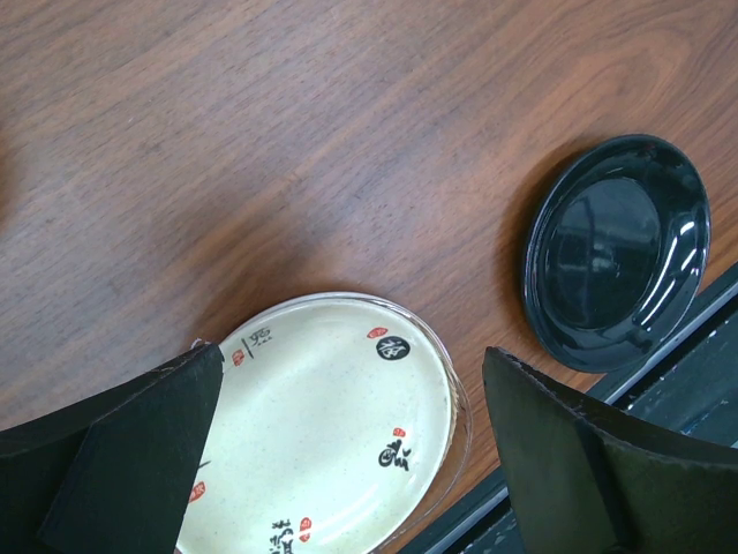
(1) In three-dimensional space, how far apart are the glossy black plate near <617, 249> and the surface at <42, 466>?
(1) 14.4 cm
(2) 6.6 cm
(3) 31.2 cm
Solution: 3
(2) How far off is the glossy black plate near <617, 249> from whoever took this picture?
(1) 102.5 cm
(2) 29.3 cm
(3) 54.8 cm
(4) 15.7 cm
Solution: 2
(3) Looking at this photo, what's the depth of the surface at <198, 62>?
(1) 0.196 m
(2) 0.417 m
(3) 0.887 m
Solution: 1
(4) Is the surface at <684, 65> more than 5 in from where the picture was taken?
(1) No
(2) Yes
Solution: 2
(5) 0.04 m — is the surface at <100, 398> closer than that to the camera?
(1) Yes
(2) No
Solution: 2
